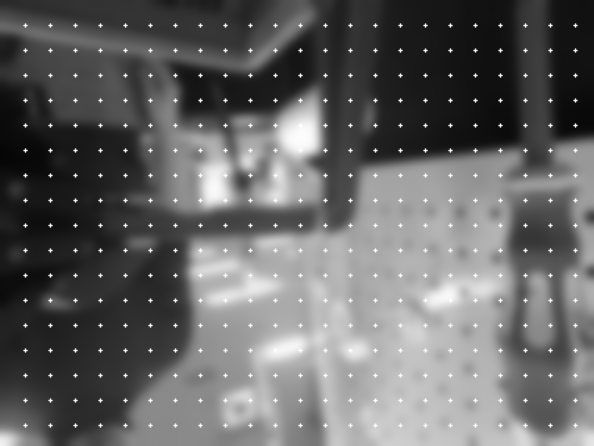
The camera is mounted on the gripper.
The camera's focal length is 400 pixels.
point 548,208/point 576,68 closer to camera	Point 548,208.
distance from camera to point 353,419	466 mm.
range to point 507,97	251 mm.
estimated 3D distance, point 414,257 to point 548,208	203 mm.
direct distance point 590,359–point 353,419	385 mm.
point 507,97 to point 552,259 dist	161 mm.
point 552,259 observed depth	129 mm.
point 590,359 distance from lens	130 mm.
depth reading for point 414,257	329 mm.
